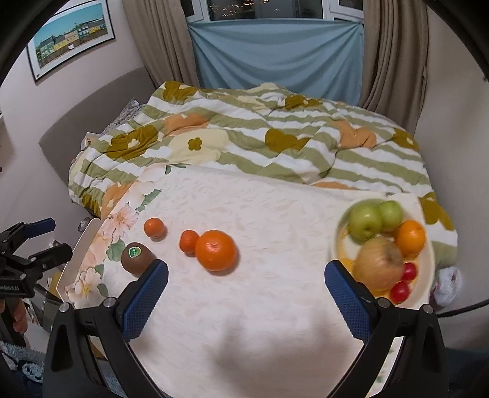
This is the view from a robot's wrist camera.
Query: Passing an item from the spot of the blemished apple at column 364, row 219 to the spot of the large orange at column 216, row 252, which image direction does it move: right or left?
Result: left
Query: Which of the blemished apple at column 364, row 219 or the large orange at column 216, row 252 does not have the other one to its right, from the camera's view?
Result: the blemished apple
